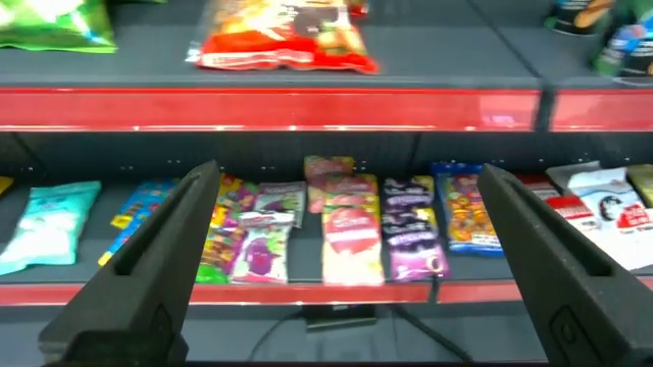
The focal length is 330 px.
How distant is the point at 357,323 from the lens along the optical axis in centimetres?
93.5

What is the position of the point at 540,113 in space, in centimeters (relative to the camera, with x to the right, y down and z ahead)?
(21.0, -7.6, 32.9)

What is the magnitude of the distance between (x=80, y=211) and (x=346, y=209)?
1.824 feet

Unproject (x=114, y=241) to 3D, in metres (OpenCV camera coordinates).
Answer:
(-0.429, 0.101, 0.690)

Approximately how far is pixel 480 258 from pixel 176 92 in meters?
0.60

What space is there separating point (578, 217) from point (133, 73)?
0.80 meters

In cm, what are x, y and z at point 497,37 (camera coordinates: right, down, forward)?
(20.3, -18.3, 39.9)

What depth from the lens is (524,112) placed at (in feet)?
1.07

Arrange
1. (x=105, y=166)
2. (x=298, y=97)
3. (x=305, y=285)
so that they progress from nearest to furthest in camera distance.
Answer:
(x=298, y=97) < (x=305, y=285) < (x=105, y=166)

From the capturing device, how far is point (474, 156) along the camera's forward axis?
787 mm

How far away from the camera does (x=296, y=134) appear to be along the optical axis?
0.74 m

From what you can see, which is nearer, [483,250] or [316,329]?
[483,250]

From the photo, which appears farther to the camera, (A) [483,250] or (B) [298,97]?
(A) [483,250]

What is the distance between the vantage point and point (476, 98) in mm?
321

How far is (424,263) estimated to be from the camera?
0.64 m

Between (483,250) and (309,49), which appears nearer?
(309,49)

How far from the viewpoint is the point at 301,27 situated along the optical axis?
0.32 meters

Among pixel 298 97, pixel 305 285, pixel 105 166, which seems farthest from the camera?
pixel 105 166

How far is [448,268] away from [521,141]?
1.172ft

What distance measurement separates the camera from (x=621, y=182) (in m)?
0.75

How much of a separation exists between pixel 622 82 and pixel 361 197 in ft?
1.52

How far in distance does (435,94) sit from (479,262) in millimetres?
451

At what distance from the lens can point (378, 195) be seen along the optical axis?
0.75 meters
